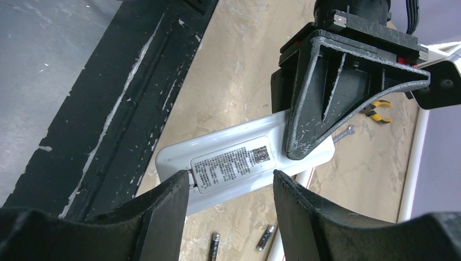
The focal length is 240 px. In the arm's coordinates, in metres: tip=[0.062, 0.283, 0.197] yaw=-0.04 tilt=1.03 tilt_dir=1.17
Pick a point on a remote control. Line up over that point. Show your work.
Remote control: pixel (234, 162)
Where the gripper would land: (223, 174)
Error right in the image ~ 0.008 m
Error up in the image ~ 0.008 m
Image right, in the arm's axes = (cos(yaw), sin(yaw)) = (cos(-0.04), sin(-0.04)) = (0.999, -0.040)
Image up, in the arm's axes = (-sin(yaw), cos(yaw)) = (0.040, 0.999)
Move = error right * image right + error up * image up = 0.008 * (0.999, -0.040) + 0.008 * (0.040, 0.999) = (0.008, 0.008) m
Goal = tip + move = (0.062, 0.283) + (0.008, 0.008) = (0.070, 0.291) m
Distance to move = sqrt(0.008**2 + 0.008**2) = 0.011 m
Lined up before the move (within 0.02 m)? 0.011 < 0.02, so yes
